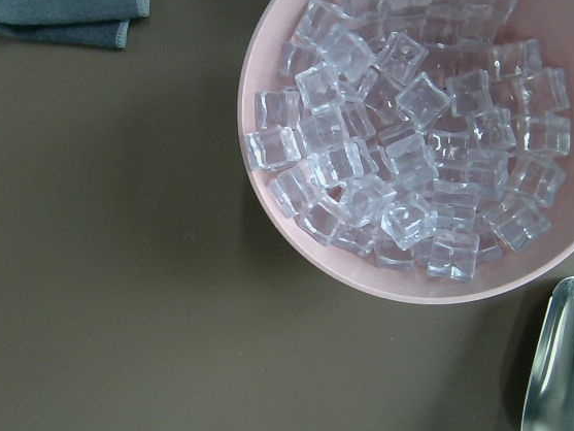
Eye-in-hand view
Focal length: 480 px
**the surface at (481, 140) or the surface at (317, 270) nearer to camera**
surface at (481, 140)

**Estimate the distance from the camera to the surface at (37, 58). Report lengths in cm.**
37.1

**Where along the depth axis is the surface at (562, 26), counting from the camera in cm?**
26.6

**Is the surface at (97, 383) at less than 20 centimeters from the camera? Reply YES or NO.**
NO.

**Say the depth of the surface at (2, 279). Report lengths in cm.**
38.6

**Work out how far the surface at (246, 133) is from the camera's viewpoint. Report lengths in cm.**
25.6

